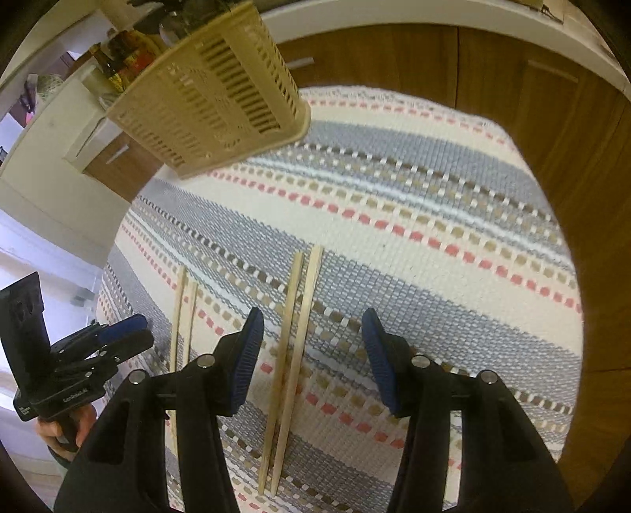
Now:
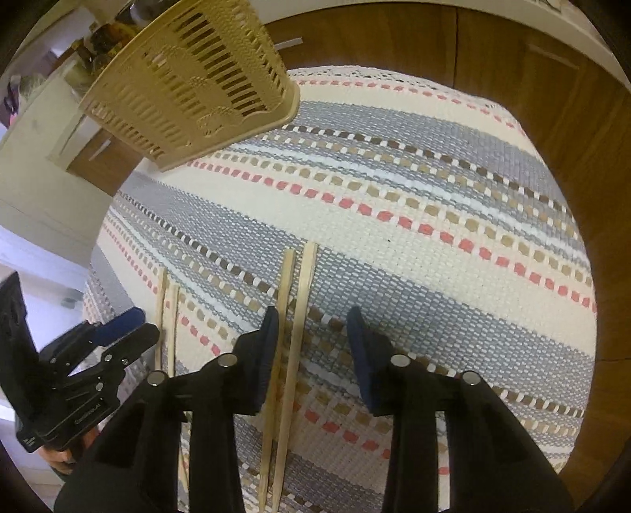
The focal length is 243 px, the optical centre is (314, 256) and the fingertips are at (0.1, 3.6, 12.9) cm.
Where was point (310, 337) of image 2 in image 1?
[314, 328]
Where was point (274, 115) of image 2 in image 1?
[287, 132]
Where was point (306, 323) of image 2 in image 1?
[310, 315]
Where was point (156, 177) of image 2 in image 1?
[177, 184]
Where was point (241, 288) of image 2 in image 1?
[255, 284]
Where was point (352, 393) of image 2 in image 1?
[349, 377]
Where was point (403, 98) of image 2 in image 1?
[402, 118]
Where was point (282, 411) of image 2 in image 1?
[285, 395]
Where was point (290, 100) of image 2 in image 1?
[302, 120]
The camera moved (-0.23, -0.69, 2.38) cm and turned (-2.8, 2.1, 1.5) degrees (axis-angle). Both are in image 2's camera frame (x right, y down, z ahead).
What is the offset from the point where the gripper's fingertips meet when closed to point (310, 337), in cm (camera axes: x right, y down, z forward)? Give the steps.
Same point in image 1: (314, 328)
Lens distortion: small
Without the rotation = (314, 328) rotated by (2.8, -2.1, -1.5) degrees = (307, 315)
Shift in y = 315 - 337 = -22 px
Pixels from centre = 315 - 256 = 59 px
Depth = (focal length * move down - pixels from centre * move ahead) / shift = (243 * (-0.69) - 59 * 2.38) / (-22) = (-167.67 - 140.42) / (-22) = -308.09 / (-22) = 14.0 cm
Right of the camera: about -0.2 cm
Down from the camera: about 4.9 cm
Offset = (right, down, depth) - fingertips = (-0.2, 4.9, 14.0) - (0.1, 3.6, 12.9) = (-0.3, 1.3, 1.1) cm
Between the fingers? maybe
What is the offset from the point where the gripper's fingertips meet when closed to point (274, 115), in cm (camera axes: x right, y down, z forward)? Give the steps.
Same point in image 1: (287, 132)
Lens distortion: too large to triangulate
Depth by eye: about 18.2 cm
Right of the camera: about -3.4 cm
Down from the camera: about -12.2 cm
Offset = (right, down, depth) - fingertips = (-3.4, -12.2, 18.2) - (0.1, 3.6, 12.9) = (-3.5, -15.8, 5.3) cm
Between the fingers? no
